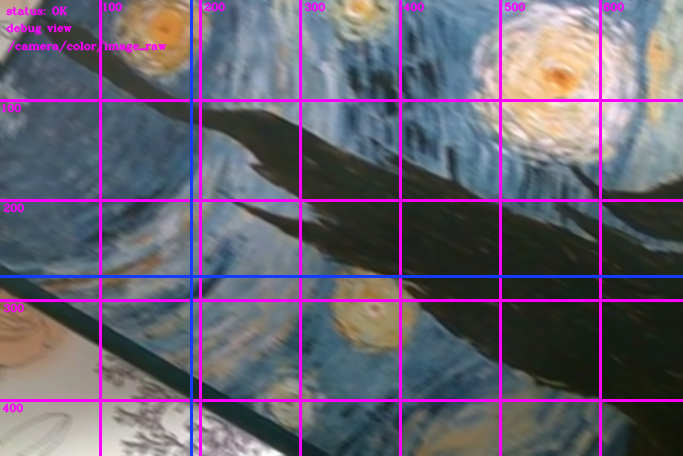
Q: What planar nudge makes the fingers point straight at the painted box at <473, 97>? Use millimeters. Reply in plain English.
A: Adjust 17 millimeters to the right and 39 millimeters up.
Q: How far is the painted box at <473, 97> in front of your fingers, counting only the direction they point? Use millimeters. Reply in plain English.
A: 22 millimeters.
